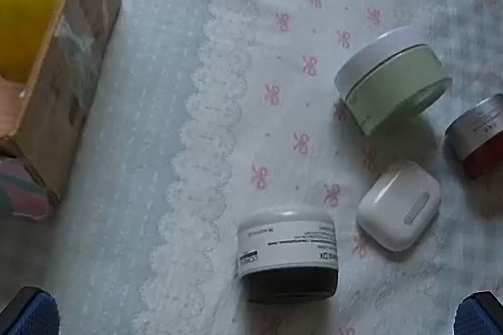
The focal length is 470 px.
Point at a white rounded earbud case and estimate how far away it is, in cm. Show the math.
Pixel: (399, 206)
Opposite edges: (373, 184), (427, 228)
Span in pixels = sqrt((427 - 373)**2 + (228 - 184)**2) = 70 px
Real span ~ 4.5 cm
Distance = focal length * real span / span in pixels = 470 * 4.5 / 70 = 30.2 cm
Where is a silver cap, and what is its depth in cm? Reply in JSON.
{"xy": [484, 131], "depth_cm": 28.7}
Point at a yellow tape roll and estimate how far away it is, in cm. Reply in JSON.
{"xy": [33, 5], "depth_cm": 22.6}
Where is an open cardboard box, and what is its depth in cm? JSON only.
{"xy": [75, 59], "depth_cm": 25.2}
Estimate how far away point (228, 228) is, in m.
0.286
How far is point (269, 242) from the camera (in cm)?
23.9
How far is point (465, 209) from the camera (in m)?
0.308
